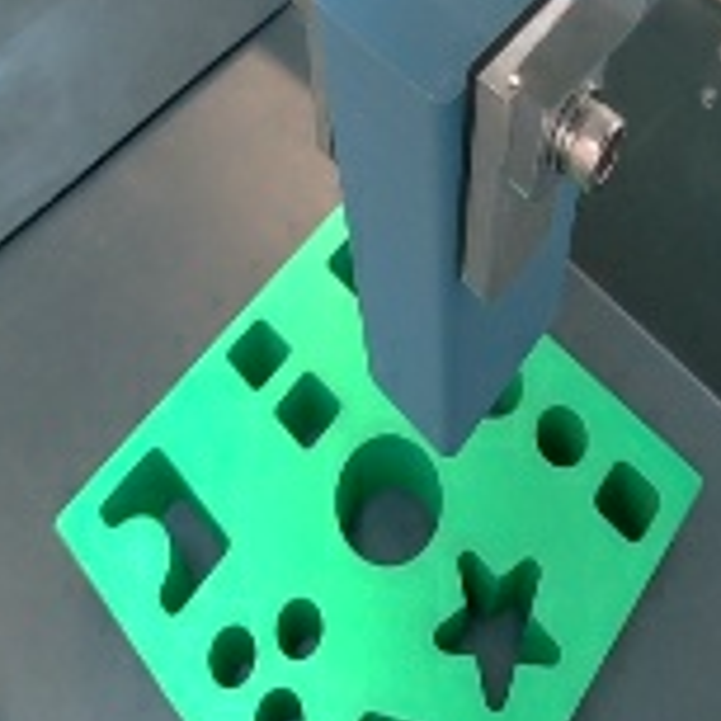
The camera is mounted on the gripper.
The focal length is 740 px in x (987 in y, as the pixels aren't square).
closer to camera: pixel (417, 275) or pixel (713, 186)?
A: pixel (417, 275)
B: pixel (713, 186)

A: pixel (417, 275)

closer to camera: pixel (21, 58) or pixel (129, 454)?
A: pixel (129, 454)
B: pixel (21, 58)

A: pixel (129, 454)

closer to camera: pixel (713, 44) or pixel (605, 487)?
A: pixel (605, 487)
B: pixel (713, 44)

B: pixel (713, 44)

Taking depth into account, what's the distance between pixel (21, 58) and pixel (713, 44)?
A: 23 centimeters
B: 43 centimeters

B: 43 centimeters

